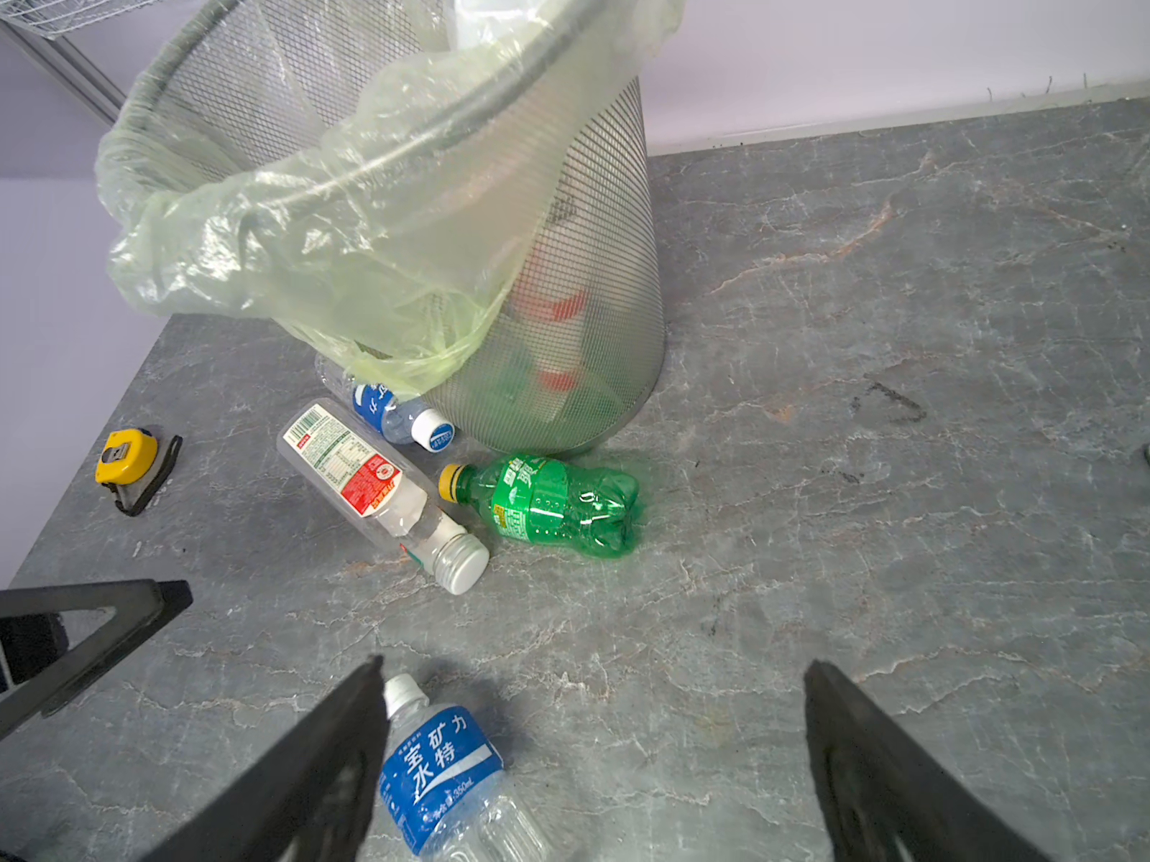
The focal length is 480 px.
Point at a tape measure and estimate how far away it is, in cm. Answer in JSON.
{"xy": [134, 468], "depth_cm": 53.2}
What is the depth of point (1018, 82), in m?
0.48
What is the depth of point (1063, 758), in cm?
26.2
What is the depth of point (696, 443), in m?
0.39
